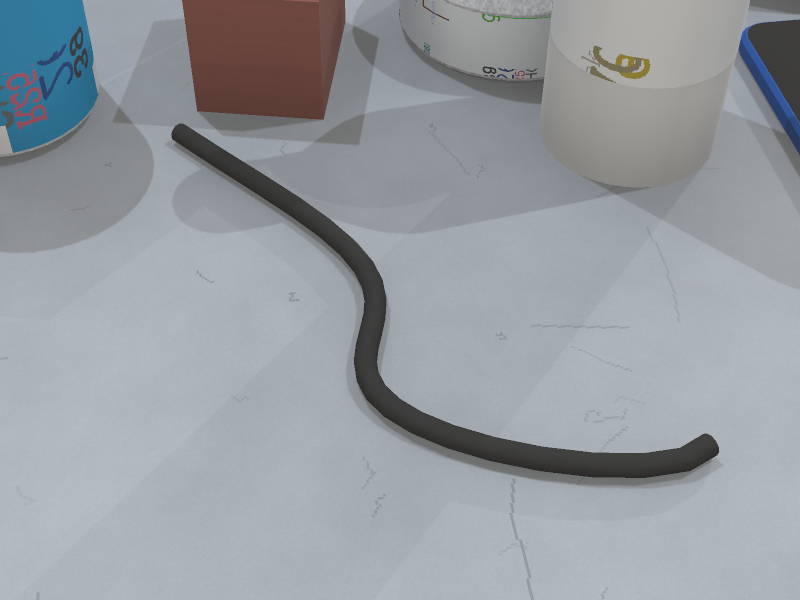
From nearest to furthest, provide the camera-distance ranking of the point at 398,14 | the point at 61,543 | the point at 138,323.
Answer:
the point at 61,543
the point at 138,323
the point at 398,14

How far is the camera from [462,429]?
0.329 metres

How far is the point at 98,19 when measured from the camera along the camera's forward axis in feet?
1.544

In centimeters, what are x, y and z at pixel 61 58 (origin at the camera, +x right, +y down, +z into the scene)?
(-10.9, -7.8, 39.9)

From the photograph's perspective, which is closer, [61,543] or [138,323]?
[61,543]

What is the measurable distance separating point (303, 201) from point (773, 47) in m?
0.185

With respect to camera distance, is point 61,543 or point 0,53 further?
point 0,53

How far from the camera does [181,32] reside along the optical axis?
1.526 feet

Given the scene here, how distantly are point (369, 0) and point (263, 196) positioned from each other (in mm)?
123

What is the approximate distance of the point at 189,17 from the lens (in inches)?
15.91

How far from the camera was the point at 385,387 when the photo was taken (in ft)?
1.111

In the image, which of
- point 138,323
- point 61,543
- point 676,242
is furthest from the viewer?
point 676,242

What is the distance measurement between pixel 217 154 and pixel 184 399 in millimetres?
98

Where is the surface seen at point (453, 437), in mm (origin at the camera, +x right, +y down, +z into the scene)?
(14, 36, 327)

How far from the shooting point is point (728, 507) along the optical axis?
1.049ft

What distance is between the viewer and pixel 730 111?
0.435m

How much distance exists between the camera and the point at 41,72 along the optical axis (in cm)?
39.4

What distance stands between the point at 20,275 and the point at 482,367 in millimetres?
143

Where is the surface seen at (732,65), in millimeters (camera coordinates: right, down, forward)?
(105, -74, 391)

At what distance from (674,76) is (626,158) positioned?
3.4 centimetres

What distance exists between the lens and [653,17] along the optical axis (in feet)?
1.179

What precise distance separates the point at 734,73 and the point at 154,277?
0.223 metres

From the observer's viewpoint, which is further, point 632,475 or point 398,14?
point 398,14
